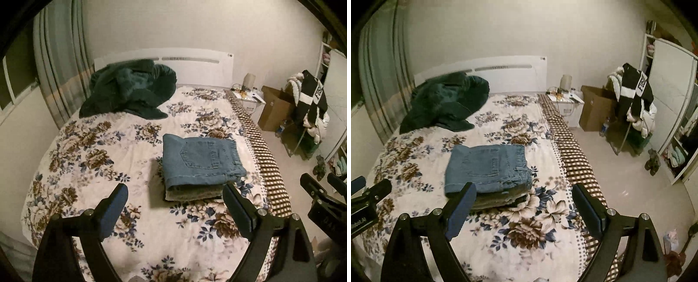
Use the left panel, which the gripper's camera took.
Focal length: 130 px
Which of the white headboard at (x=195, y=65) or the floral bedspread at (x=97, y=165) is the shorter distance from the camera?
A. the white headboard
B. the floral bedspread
B.
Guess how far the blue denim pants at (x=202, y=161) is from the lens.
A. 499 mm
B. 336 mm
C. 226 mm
A.
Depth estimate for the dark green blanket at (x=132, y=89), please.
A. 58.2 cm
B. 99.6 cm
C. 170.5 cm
B.
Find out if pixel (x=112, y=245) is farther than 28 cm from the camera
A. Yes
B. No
A.
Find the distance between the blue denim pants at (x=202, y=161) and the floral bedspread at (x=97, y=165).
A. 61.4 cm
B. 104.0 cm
A.
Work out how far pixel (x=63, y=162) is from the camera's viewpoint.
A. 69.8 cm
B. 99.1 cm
A.
